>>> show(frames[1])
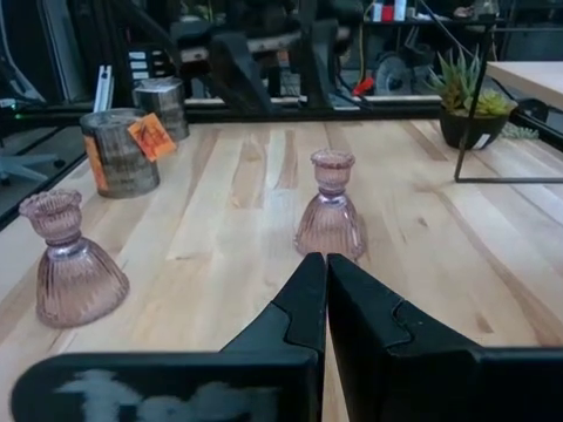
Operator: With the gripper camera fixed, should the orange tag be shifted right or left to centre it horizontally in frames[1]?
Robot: Right.
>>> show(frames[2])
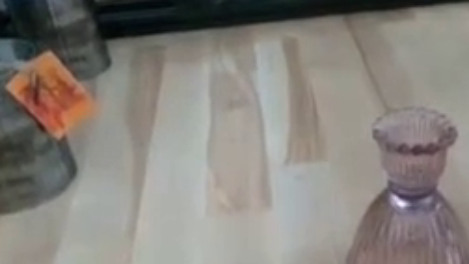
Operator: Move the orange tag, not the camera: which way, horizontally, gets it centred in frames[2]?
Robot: Right.
